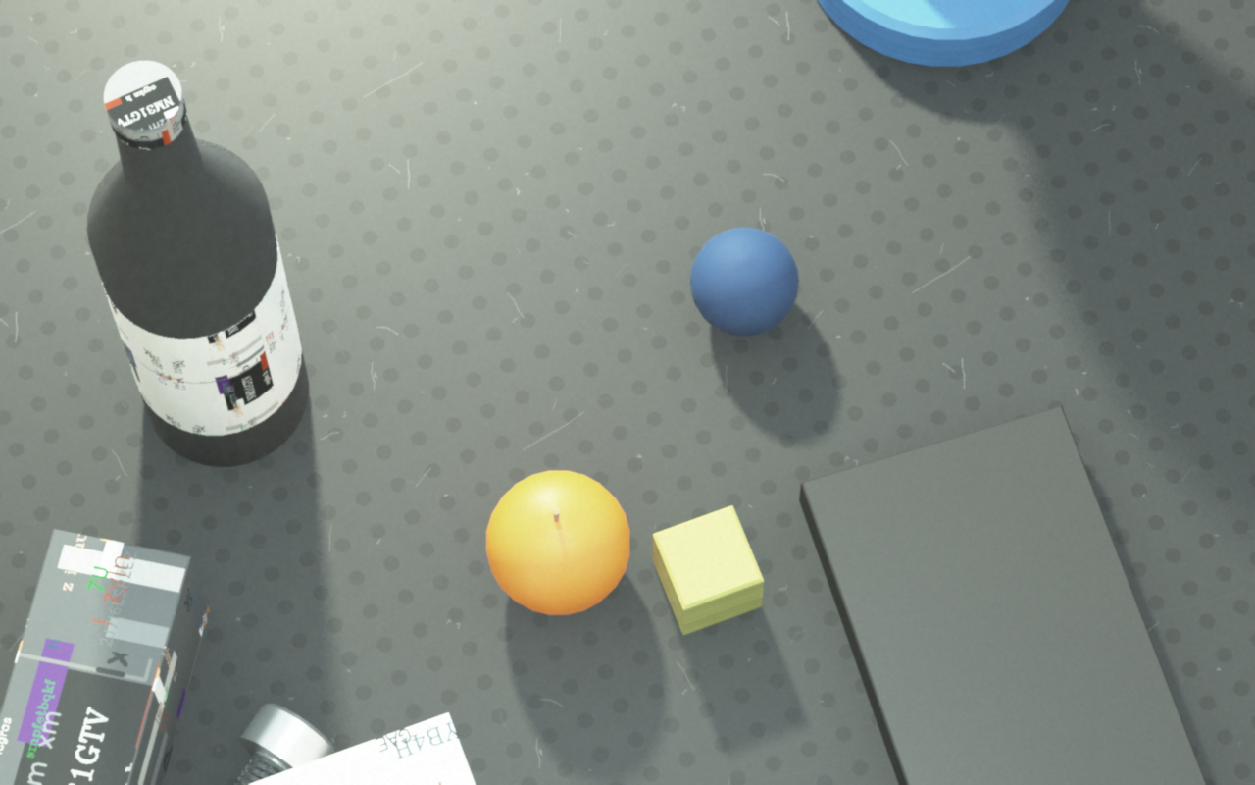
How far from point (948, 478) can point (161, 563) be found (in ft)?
1.16

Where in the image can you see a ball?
(744, 282)

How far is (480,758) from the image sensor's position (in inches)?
64.25

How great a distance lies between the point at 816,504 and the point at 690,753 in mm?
124

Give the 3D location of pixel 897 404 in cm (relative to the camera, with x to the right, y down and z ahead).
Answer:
(12.4, 0.6, 169.4)

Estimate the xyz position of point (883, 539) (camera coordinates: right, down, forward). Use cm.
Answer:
(11.4, 6.5, 164.3)

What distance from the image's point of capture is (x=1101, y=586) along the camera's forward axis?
1634 mm

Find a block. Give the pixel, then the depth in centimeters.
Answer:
[708, 570], 162.4 centimeters

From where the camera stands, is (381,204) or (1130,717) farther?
(381,204)

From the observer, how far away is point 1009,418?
1691 mm

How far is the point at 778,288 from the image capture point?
5.483 ft

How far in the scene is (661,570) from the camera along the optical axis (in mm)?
1648

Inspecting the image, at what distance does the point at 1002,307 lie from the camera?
67.42 inches

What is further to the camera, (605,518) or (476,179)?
(476,179)

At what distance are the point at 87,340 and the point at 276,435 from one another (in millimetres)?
106

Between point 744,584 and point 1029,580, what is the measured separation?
0.13 metres

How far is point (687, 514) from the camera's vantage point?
5.495 feet

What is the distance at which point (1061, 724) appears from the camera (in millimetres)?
1610

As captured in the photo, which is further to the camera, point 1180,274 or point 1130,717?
point 1180,274
